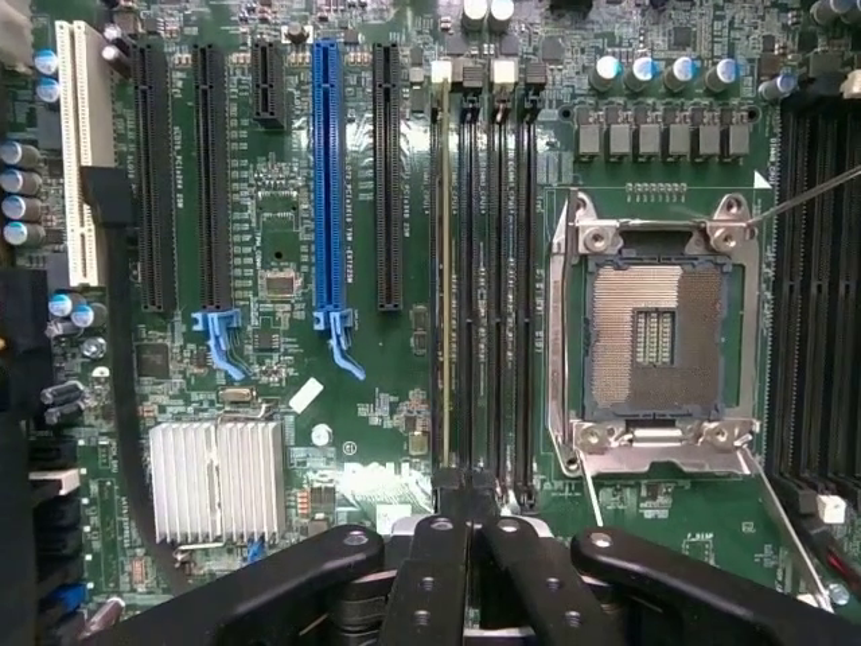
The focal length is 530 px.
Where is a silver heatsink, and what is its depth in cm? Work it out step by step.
Position in the image: (217, 471)
Edge pixels: (152, 484), (282, 478)
Size in pixels = √((282 − 152)² + (484 − 478)²) = 130 px
True size ≈ 4.5 cm
Depth = focal length × true size / size in pixels = 530 × 4.5 / 130 = 18.3 cm
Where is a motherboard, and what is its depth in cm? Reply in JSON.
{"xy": [339, 249], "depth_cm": 18.4}
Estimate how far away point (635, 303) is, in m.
0.19
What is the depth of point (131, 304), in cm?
19.0
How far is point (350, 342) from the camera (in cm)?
19.2
